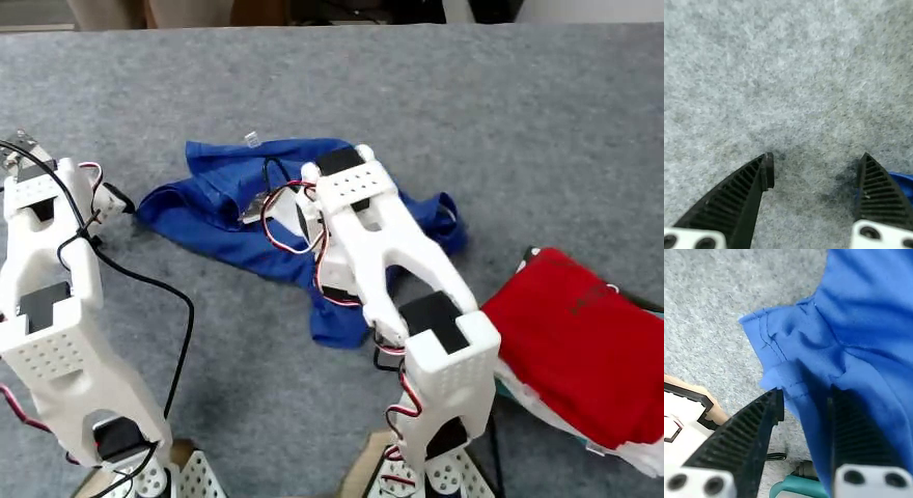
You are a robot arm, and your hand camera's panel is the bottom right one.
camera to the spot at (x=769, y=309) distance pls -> approximately 0.130 m
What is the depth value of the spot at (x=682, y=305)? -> approximately 0.152 m
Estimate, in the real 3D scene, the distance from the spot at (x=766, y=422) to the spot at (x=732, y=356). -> approximately 0.072 m
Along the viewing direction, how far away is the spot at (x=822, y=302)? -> approximately 0.111 m
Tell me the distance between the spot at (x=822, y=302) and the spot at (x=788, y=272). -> approximately 0.023 m
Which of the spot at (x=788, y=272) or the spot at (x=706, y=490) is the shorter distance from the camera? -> the spot at (x=706, y=490)
